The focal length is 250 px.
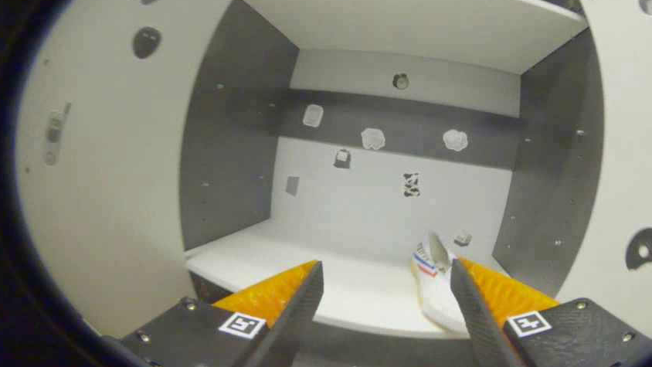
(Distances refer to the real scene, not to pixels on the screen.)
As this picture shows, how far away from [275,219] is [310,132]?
0.777 ft

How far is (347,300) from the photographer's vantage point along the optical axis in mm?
275

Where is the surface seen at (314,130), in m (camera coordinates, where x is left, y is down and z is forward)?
(0.026, -0.123, 0.503)

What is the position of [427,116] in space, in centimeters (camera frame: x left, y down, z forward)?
(-19.5, -14.9, 43.7)

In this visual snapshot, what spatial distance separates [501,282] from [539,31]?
389 millimetres

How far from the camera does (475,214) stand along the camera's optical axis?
429 mm

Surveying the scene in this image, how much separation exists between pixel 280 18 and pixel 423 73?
31.3 cm

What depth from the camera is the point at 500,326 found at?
0.206ft

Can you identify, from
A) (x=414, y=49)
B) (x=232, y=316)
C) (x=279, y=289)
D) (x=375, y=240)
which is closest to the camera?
(x=232, y=316)

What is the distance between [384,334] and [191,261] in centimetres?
27.7

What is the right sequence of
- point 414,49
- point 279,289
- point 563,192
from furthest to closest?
point 414,49, point 563,192, point 279,289

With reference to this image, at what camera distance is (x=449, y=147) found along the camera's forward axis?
0.43 metres

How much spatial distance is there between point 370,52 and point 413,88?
131 mm

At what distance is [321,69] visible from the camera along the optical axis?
485 mm

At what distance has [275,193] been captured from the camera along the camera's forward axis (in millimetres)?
557

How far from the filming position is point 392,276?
0.35 metres

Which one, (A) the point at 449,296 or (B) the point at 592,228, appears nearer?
(B) the point at 592,228

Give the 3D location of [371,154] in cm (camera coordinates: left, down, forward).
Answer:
(-8.9, -6.4, 47.9)

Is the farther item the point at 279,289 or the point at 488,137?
the point at 488,137

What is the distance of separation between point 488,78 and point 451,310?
485 mm

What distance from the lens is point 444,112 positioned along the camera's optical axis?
0.42 metres

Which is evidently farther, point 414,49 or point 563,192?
point 414,49

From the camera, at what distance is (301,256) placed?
40.5cm
